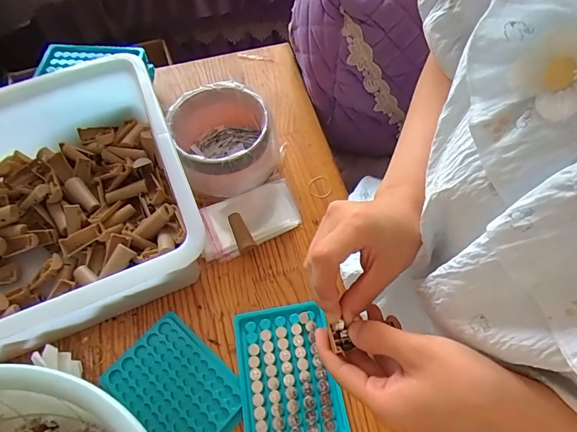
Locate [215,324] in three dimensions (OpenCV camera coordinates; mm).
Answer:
(-78, 116, 409)

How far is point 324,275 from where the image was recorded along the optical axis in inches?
9.47

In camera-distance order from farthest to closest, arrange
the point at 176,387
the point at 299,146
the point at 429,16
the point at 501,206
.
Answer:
the point at 299,146 > the point at 176,387 > the point at 429,16 > the point at 501,206

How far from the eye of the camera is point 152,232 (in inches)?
15.67

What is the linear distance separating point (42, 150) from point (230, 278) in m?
0.28

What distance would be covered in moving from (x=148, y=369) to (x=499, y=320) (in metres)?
0.32

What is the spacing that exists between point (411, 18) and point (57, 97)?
1.361 feet

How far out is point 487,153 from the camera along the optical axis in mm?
199

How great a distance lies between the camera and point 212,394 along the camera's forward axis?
0.37 m

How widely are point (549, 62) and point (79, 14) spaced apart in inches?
45.69

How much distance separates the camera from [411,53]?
0.47 m

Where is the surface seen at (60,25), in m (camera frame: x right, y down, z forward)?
(-0.609, -0.510, 1.021)

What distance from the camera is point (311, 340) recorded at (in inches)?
15.35

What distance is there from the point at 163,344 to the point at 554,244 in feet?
1.16

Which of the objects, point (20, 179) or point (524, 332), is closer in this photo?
point (524, 332)

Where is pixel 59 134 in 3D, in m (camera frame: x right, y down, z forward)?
(-0.285, -0.101, 0.474)

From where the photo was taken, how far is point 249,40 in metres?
1.20

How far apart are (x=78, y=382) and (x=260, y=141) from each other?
0.911ft

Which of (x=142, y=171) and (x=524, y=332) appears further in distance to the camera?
(x=142, y=171)

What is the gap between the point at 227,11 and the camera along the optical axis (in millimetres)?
1050

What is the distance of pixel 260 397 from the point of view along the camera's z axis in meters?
0.36

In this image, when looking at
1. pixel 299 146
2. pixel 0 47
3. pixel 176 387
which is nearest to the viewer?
pixel 176 387

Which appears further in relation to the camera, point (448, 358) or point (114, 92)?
point (114, 92)
